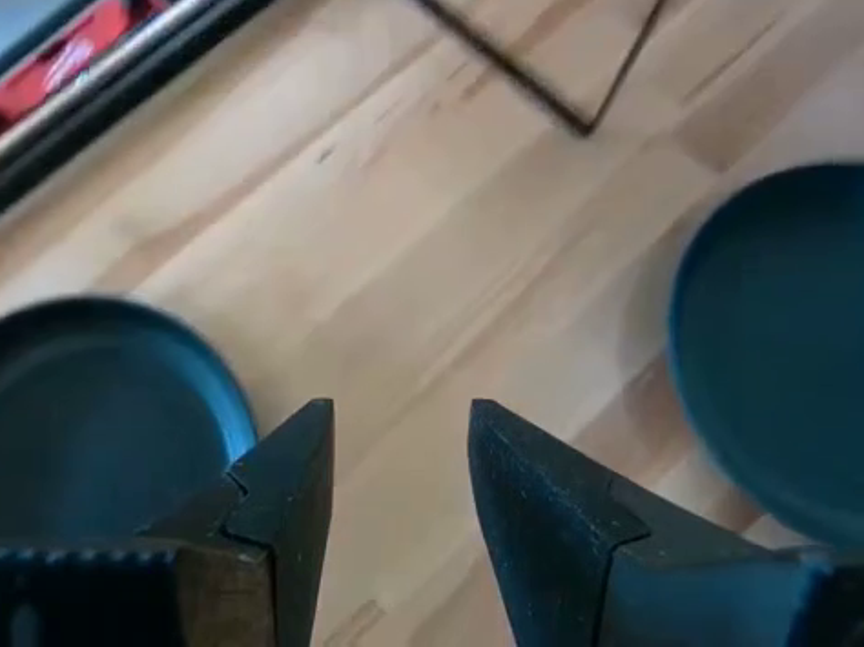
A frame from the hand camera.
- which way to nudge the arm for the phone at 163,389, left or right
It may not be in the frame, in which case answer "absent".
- absent
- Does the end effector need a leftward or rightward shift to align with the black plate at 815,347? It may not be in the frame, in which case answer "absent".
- Right.
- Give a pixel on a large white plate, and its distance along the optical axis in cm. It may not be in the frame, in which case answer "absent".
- absent
